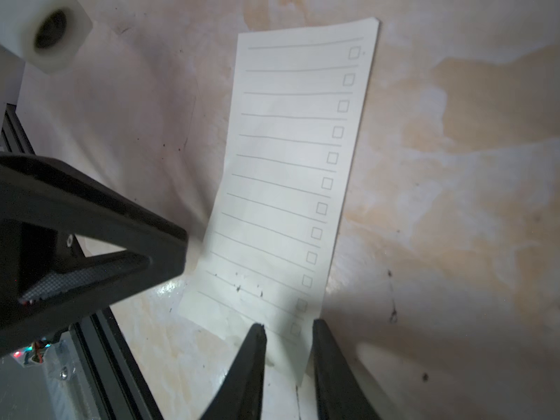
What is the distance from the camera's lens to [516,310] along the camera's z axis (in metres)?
0.068

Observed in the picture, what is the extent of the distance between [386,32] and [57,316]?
166 mm

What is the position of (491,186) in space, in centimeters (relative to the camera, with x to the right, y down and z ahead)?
(6.7, -0.7, 7.1)

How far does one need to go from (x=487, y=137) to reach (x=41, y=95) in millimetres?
489

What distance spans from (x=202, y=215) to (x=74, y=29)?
10.4 cm

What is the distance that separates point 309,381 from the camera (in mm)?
102

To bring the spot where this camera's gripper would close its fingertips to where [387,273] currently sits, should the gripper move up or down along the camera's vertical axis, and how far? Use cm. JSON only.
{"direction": "up", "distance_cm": 2.6}

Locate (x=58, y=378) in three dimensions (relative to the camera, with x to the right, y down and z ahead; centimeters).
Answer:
(-20.7, 14.7, 23.2)

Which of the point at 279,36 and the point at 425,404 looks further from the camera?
the point at 279,36

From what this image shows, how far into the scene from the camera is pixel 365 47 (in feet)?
0.304

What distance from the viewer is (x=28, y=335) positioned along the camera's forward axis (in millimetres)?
93

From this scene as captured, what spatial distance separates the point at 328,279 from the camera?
0.099 meters

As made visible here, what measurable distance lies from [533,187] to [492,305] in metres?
0.035

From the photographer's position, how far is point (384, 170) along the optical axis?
0.289ft

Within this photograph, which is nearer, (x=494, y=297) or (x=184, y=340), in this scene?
(x=494, y=297)

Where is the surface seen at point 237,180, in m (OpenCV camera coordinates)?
(-0.023, -0.015, 0.127)

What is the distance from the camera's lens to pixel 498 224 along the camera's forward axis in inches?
2.76

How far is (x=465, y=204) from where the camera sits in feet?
0.245

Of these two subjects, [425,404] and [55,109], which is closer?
[425,404]

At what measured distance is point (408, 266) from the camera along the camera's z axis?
0.083 m

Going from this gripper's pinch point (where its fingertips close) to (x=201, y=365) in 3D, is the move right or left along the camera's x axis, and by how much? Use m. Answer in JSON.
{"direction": "left", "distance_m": 0.049}

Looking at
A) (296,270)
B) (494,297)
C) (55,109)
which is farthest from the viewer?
(55,109)

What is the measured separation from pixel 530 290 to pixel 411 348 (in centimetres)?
3.9

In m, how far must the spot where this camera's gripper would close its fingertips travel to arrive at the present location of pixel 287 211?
0.050

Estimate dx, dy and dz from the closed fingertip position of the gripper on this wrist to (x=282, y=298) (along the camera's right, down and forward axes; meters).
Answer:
(-0.003, -0.010, 0.014)

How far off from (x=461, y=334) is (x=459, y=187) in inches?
1.75

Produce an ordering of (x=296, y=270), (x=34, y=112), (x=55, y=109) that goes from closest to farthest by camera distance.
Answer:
1. (x=296, y=270)
2. (x=55, y=109)
3. (x=34, y=112)
